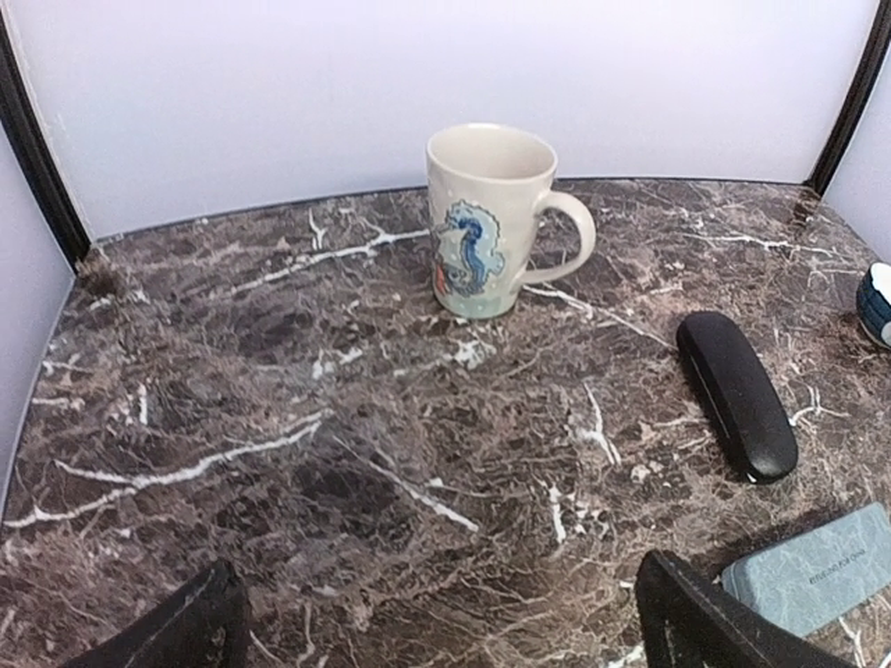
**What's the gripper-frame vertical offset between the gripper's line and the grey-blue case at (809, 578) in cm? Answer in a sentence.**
In the tool frame, the up-or-down offset from the tool line to the grey-blue case is 14.3 centimetres down.

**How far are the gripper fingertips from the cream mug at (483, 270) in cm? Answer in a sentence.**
Measured at the fingertips, my distance to the cream mug is 28.3 centimetres.

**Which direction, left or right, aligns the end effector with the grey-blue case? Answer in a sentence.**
With respect to the fingers, the grey-blue case is located on the right.

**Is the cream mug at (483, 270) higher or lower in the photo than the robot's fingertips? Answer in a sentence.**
The cream mug at (483, 270) is higher in the photo.

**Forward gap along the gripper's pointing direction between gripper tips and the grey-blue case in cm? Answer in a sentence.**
The forward distance from the fingertips along the approach axis to the grey-blue case is 7.1 centimetres.

